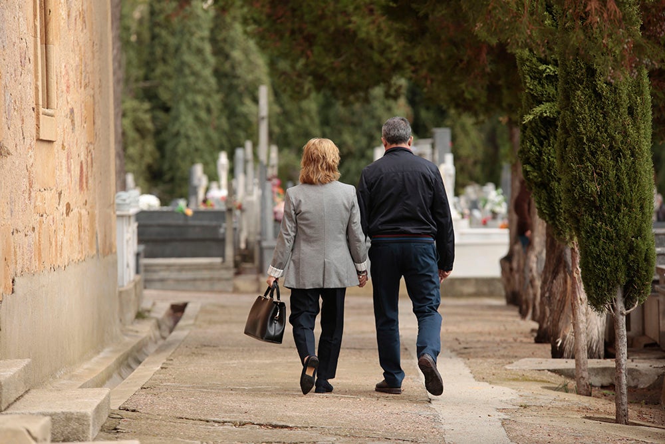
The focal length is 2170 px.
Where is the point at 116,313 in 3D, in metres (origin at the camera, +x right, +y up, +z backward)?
(-2.19, -0.93, -22.02)

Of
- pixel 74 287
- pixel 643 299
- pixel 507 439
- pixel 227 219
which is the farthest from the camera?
pixel 227 219

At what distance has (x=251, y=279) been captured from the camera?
1630 inches

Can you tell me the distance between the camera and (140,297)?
2864 cm

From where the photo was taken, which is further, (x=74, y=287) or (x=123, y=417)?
(x=74, y=287)

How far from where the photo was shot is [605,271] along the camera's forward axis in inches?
564

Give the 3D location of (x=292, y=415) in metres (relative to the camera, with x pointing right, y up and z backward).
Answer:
(-0.24, -1.18, -13.29)

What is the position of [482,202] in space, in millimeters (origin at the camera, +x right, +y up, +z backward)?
(3999, 532, -57937)

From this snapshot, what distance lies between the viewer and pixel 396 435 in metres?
12.2

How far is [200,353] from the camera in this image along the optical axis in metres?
20.9

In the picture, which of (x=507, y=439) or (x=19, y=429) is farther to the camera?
(x=507, y=439)

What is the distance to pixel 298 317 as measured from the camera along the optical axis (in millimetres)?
15336

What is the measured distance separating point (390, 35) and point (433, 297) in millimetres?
11981

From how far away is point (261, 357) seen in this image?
20.2 m

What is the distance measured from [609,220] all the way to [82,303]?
5.29 metres

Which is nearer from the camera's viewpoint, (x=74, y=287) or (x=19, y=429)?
(x=19, y=429)

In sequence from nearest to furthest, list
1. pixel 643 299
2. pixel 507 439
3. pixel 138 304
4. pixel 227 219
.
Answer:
pixel 507 439
pixel 643 299
pixel 138 304
pixel 227 219

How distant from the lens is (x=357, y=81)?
32156mm

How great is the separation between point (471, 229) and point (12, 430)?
3417 centimetres

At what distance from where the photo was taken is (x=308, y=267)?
49.4ft

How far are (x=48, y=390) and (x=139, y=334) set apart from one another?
10.7 meters

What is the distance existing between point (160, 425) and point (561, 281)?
10028 millimetres

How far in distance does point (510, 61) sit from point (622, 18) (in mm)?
9252
